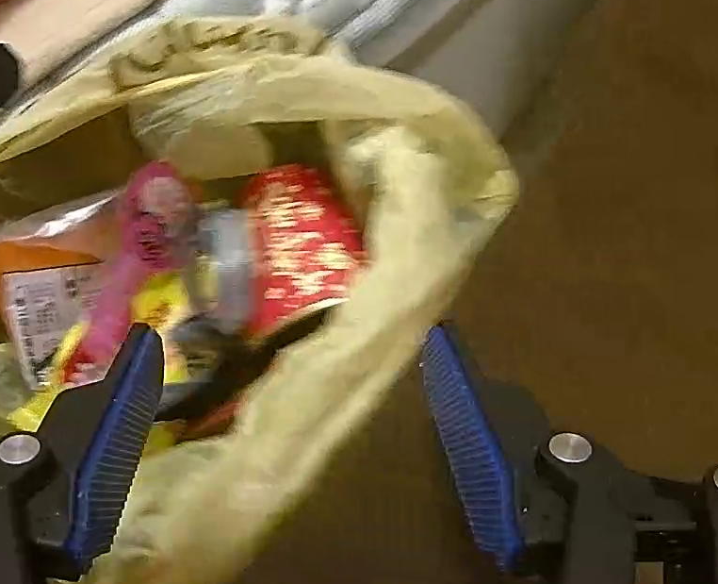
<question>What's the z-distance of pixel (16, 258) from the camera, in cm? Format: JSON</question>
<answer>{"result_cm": 22.9}</answer>
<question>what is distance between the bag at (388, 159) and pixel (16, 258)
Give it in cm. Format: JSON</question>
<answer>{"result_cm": 16.9}</answer>
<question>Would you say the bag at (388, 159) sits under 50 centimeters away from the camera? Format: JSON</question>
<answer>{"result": true}</answer>
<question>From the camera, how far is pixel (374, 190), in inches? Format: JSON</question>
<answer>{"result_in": 8.4}</answer>
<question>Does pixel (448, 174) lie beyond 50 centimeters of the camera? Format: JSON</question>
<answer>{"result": false}</answer>
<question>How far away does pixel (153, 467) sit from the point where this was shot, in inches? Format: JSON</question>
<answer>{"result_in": 6.2}</answer>
